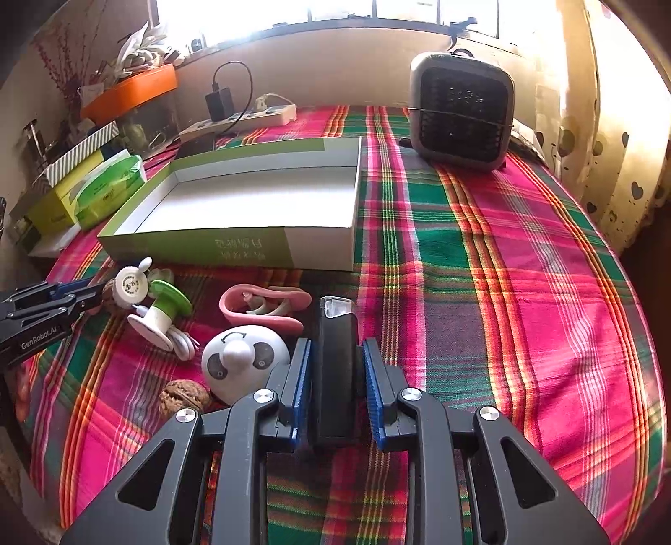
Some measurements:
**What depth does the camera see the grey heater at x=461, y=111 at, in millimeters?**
200 mm

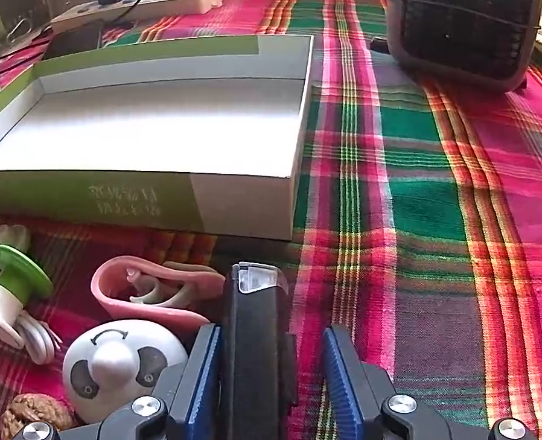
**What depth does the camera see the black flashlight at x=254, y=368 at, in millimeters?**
99 mm

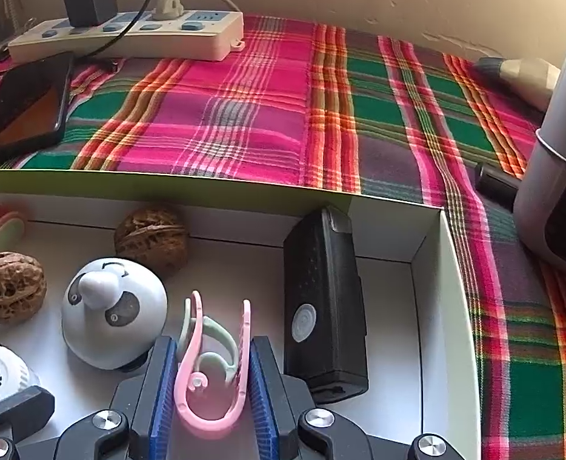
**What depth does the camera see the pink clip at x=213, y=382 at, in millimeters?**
108 mm

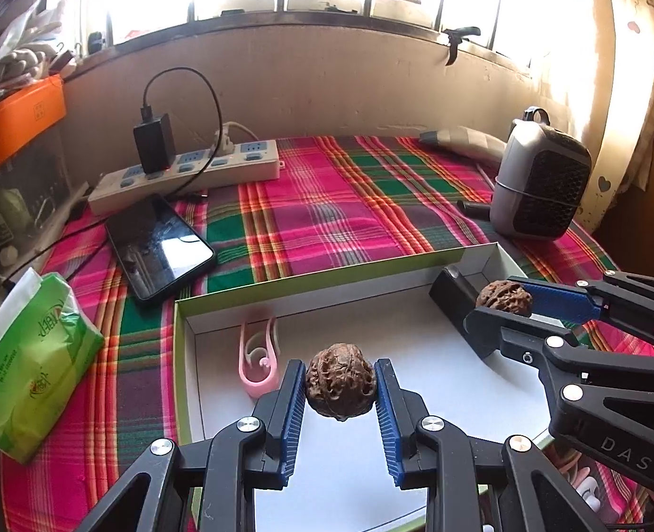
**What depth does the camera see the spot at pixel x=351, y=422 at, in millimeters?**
143 mm

